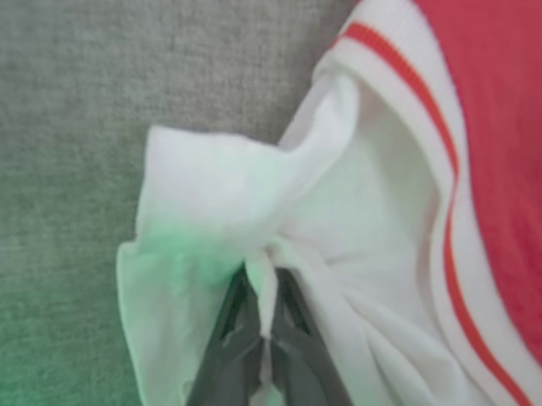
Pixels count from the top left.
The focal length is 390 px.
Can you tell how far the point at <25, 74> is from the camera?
I'd estimate 6.6 centimeters.
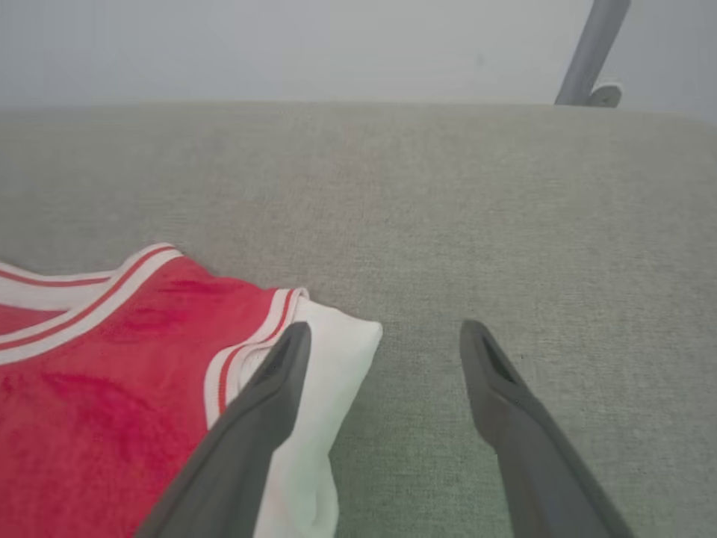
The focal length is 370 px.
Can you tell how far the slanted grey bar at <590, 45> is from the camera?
I'd estimate 39.0 centimeters.
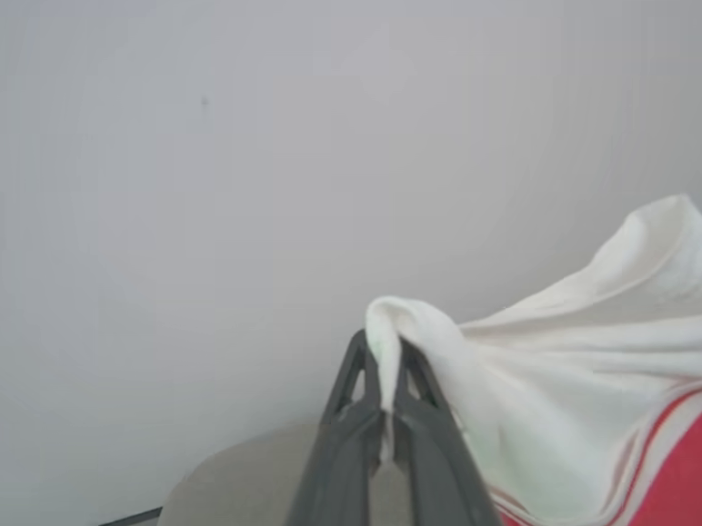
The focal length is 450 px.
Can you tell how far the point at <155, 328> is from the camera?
I'd estimate 54.6 centimeters.
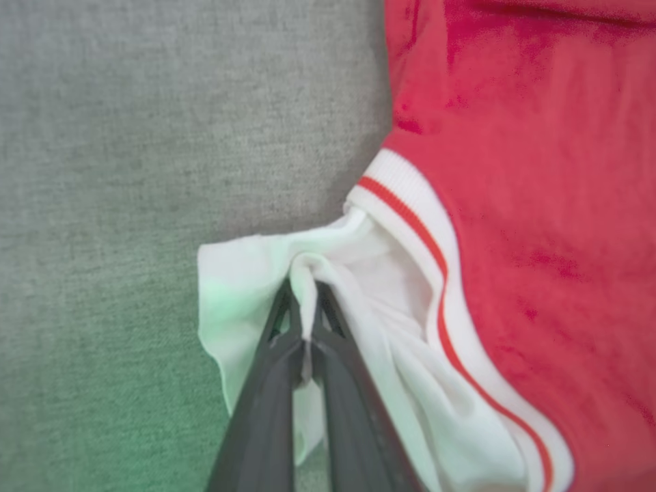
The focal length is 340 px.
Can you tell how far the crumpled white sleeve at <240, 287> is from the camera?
I'd estimate 8.7 centimeters.
